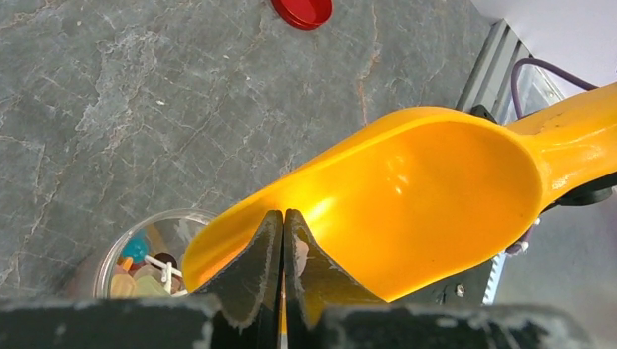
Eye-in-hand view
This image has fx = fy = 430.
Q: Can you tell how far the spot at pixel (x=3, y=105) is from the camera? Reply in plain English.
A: 0.242 m, roughly.
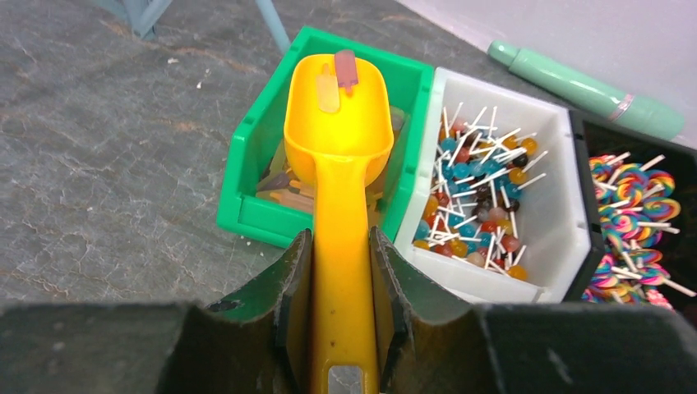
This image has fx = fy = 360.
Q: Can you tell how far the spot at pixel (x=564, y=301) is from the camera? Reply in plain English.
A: 0.237 m, roughly.
